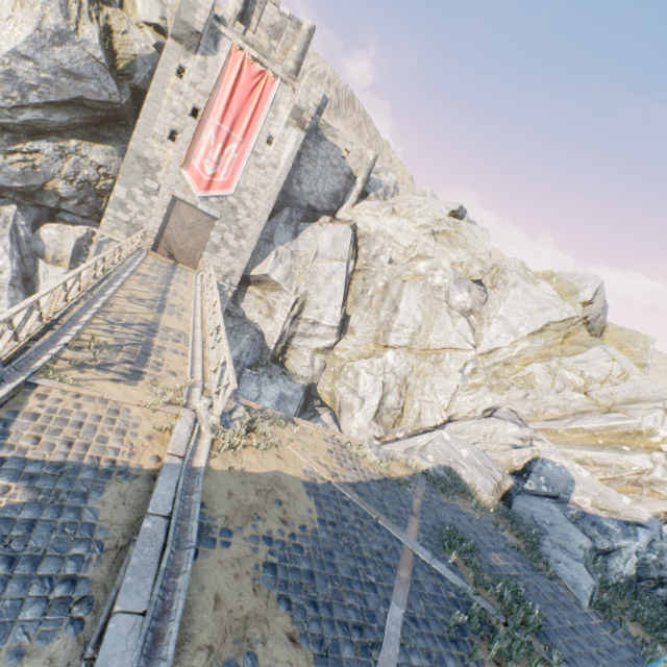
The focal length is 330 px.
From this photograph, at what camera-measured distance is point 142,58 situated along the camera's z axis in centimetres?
2025

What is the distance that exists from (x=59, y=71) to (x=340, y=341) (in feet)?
74.3

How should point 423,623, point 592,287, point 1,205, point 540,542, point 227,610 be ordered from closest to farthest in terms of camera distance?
point 227,610 < point 423,623 < point 540,542 < point 1,205 < point 592,287

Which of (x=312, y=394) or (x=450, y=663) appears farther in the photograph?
(x=312, y=394)

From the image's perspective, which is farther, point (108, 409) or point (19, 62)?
point (19, 62)

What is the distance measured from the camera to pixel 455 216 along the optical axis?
32.9 metres

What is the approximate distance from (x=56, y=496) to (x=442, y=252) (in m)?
26.8

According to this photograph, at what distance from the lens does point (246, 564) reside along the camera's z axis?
5.34m

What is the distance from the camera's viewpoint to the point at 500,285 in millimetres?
24219

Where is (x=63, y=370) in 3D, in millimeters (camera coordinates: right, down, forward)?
(-5911, 809, 7289)

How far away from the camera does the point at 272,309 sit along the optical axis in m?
25.5

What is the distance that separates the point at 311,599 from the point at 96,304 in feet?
35.0

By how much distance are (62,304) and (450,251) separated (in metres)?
25.1

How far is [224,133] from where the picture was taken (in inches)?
836

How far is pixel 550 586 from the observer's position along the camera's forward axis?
29.2ft

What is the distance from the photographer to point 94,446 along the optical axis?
6.24 meters

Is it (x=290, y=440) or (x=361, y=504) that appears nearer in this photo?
(x=361, y=504)

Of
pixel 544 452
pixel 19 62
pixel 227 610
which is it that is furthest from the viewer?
pixel 19 62

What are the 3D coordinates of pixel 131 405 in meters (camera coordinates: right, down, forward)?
(-4.50, 1.62, 7.44)

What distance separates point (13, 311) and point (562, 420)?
2080 cm

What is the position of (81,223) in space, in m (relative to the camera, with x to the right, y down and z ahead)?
(-16.57, -7.24, 21.95)

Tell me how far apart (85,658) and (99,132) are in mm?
26490

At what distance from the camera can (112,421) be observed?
6863mm
